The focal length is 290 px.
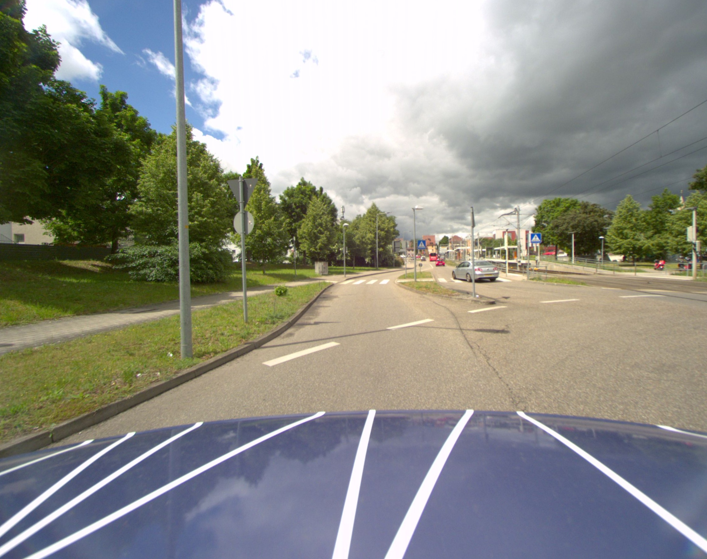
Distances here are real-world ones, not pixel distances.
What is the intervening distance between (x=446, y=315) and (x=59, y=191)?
14485 mm

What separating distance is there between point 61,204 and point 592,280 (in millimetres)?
27899

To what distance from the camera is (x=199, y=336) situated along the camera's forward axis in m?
6.61

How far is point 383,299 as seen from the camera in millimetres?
13074

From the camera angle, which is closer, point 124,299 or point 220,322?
point 220,322

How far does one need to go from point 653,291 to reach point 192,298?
20.1 m

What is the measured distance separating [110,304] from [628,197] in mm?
50117

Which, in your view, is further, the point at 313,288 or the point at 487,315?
the point at 313,288

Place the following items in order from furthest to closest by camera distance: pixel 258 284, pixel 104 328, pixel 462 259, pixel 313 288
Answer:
pixel 462 259 → pixel 258 284 → pixel 313 288 → pixel 104 328

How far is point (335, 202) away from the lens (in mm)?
36822

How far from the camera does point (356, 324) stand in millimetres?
8122

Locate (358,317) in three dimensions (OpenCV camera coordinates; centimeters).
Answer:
(21, 118, 917)

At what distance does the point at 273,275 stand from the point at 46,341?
56.9ft

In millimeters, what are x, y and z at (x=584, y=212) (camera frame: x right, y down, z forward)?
(36544, -10559, 42468)

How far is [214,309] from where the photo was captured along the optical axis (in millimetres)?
10597

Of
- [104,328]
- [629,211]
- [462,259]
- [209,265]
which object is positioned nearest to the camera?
[104,328]

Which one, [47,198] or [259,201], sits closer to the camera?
[47,198]

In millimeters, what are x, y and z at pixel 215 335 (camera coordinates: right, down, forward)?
(-3016, 1226, 6668)

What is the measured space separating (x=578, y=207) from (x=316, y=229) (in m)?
48.6

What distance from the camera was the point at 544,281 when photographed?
56.7ft

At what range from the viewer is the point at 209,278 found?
16.1 meters

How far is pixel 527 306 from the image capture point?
9.51 meters

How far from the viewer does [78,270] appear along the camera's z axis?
1807 cm
